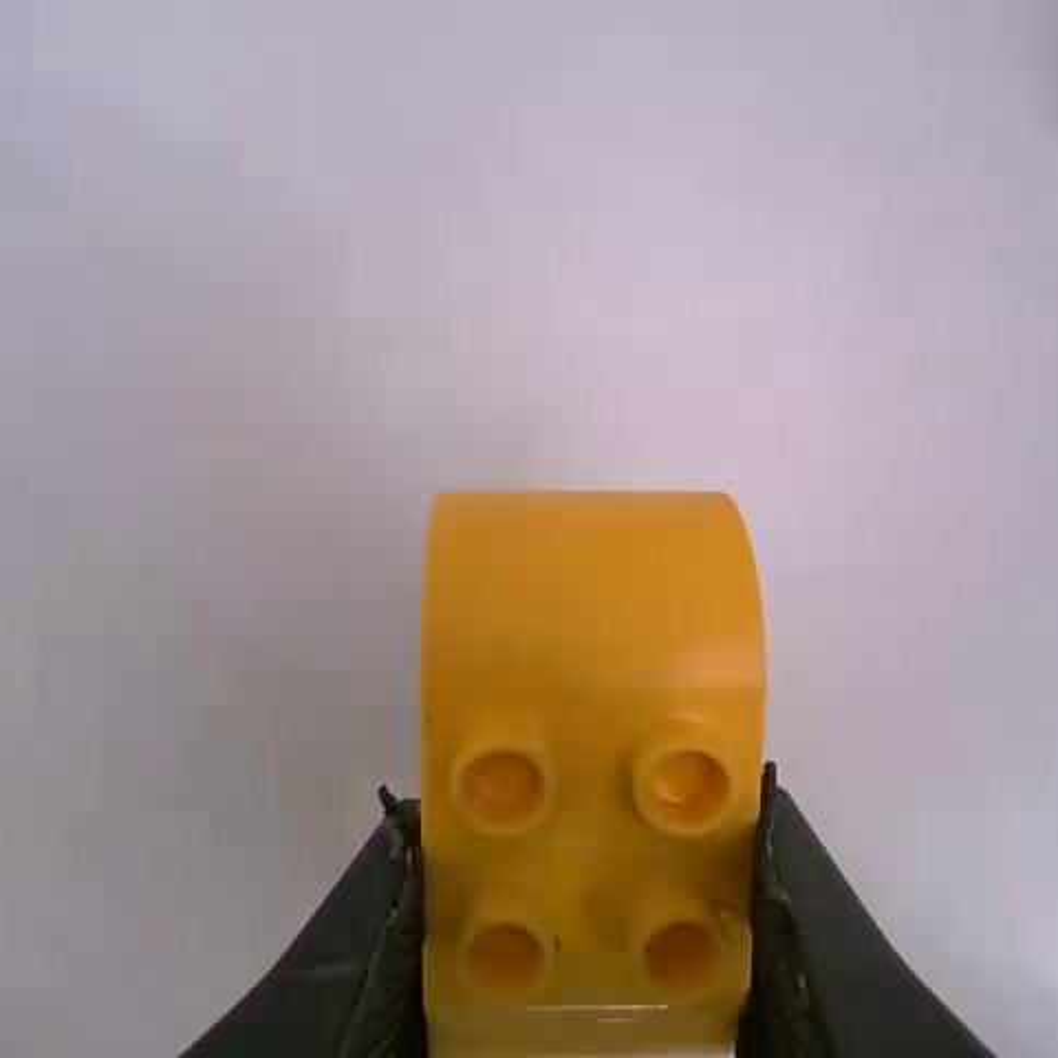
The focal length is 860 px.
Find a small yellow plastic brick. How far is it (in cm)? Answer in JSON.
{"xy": [594, 706], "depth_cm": 8.0}
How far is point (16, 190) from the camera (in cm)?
16.1
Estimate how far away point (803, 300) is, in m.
0.171
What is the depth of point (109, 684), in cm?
17.0
